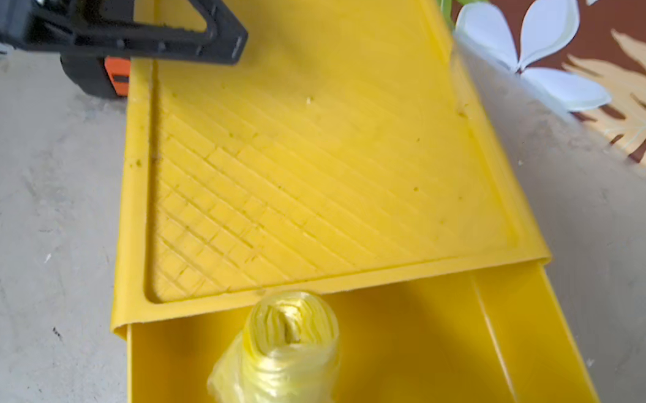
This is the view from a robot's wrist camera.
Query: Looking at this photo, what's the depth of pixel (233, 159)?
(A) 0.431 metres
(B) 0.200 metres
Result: B
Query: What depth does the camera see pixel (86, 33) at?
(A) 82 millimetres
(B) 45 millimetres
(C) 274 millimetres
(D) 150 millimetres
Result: D
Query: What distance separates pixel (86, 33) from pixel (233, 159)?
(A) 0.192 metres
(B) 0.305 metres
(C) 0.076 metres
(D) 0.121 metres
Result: C
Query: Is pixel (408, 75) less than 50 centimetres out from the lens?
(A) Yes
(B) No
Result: A
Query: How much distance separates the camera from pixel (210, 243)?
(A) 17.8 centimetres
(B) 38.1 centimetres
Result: A
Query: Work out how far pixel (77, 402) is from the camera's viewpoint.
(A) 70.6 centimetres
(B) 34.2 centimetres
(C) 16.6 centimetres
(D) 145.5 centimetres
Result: B
